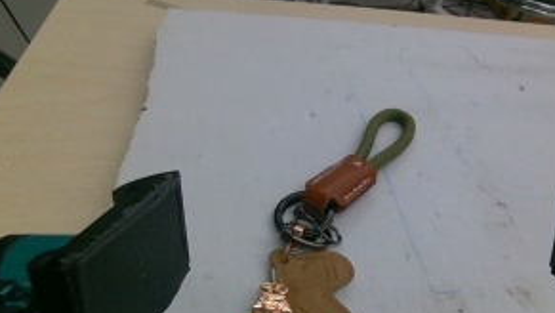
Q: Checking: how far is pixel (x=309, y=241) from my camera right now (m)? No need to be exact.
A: 0.18 m
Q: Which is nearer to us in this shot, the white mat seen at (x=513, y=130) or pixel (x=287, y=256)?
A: Pixel (x=287, y=256)
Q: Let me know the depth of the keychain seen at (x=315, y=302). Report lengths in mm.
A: 162 mm
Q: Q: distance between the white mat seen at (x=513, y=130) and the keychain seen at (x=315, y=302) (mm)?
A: 197 mm
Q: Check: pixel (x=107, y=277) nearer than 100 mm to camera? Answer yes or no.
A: Yes
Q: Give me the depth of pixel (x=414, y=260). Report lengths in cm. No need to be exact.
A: 18 cm
